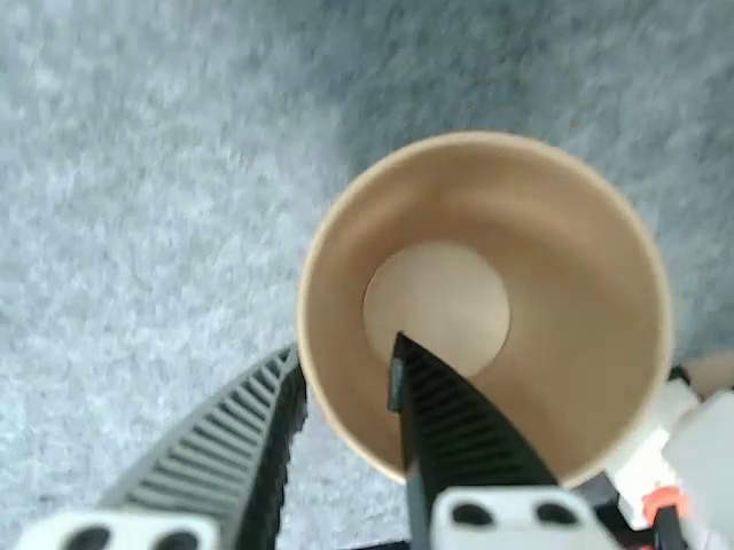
Which object, the spot at pixel [445, 389] or the spot at pixel [254, 128], has more distance to the camera?
the spot at pixel [254, 128]

what is distance between the spot at pixel [709, 52] and the spot at pixel [124, 155]
17.3 centimetres

Report the depth value at the spot at pixel [436, 107].
15.8 centimetres

Is the spot at pixel [709, 52] more distant from the camera than 29 centimetres?
no

Tell me how far into the scene the spot at pixel [23, 68] sits, measured from the camera.
13.6 centimetres

how far away is the spot at pixel [476, 78] from the camera in this shot
15.6 centimetres

Estimate the distance between the camera and the spot at pixel [124, 155].
15.0 centimetres

